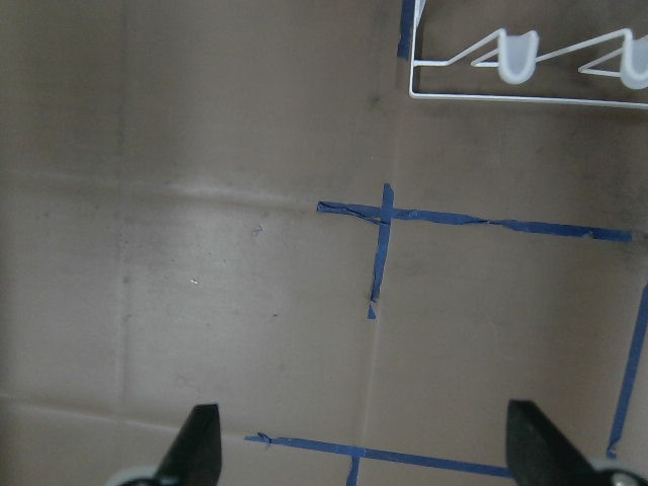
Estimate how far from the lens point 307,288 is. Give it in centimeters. Close to 44.8 centimeters.
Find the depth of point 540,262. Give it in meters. The depth is 0.423 meters.
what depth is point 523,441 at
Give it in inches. Estimated at 5.3 inches.
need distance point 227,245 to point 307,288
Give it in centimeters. I get 8.6 centimeters.
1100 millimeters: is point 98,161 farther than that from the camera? no
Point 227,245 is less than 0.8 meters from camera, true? yes
